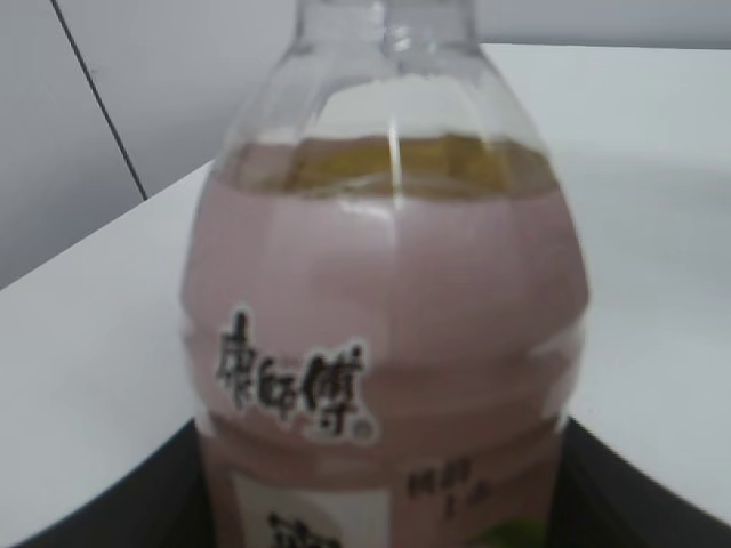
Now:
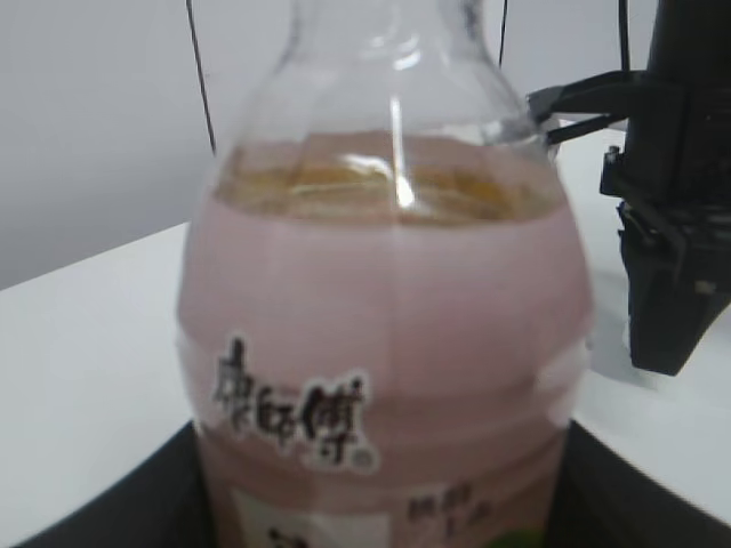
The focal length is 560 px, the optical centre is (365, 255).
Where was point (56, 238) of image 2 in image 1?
out of view
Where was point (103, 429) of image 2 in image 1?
[64, 438]
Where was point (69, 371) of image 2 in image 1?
[20, 390]
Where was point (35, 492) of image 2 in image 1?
[11, 510]
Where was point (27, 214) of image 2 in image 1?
out of view
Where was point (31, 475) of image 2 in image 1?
[4, 495]
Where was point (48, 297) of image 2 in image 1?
out of view
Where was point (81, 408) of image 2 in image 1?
[39, 422]
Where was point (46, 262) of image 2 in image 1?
out of view
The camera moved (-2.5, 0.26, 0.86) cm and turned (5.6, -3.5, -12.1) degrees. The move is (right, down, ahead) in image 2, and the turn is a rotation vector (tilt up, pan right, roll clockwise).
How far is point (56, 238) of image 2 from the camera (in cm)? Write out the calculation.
Same point in image 1: out of view, so can't triangulate
Depth: about 49.0 cm
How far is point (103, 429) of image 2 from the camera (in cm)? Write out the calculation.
Same point in image 1: (64, 438)
Lens distortion: small
With the camera's turn undone = (64, 438) rotated by (-5.6, 3.5, 12.1) degrees = (61, 428)
Disparity in x = 61 - 103 = -42 px
Pixels from centre = 61 - 365 = -304 px
Depth = (focal length * move right - pixels from centre * move ahead) / disparity = (560 * (-2.5) - (-304) * 0.86) / (-42) = (-1400 - (-261.44)) / (-42) = -1138.56 / (-42) = 27.1 cm
